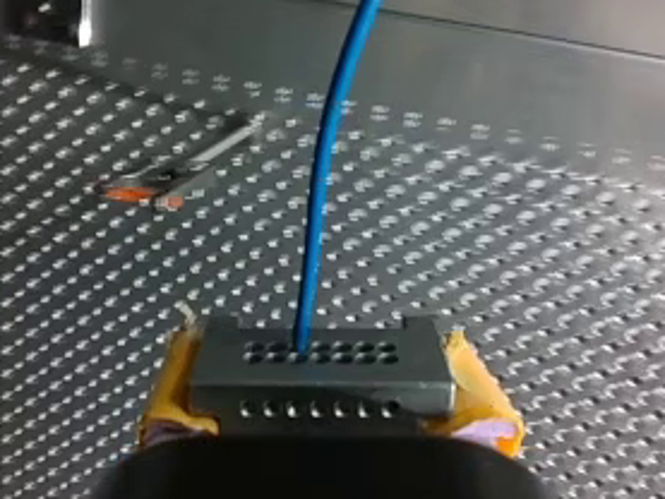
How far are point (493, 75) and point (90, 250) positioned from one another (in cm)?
29.0

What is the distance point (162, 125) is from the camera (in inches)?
18.03

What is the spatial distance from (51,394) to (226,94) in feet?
0.90

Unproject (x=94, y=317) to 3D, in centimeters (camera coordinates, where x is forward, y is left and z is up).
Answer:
(51.5, 17.1, -4.9)

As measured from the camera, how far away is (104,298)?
1.668 ft

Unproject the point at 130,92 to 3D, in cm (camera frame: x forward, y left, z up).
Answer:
(45.5, 12.7, 9.9)

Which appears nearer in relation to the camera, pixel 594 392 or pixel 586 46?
pixel 586 46

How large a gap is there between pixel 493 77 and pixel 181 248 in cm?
22.7

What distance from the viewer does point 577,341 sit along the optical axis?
0.46m

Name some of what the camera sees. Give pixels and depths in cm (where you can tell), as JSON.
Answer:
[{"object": "blue cable", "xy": [327, 164]}, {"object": "grey connector", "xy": [327, 363]}, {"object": "orange-tipped clip", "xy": [147, 193], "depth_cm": 30.4}]

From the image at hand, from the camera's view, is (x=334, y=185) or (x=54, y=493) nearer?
(x=334, y=185)

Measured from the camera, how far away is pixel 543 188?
430 millimetres

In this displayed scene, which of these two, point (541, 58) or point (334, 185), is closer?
point (541, 58)

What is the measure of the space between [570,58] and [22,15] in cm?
32.8

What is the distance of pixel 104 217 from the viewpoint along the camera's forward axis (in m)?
0.49

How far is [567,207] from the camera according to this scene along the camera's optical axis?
1.412 feet

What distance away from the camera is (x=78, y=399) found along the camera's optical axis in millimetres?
542

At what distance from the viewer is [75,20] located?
440mm
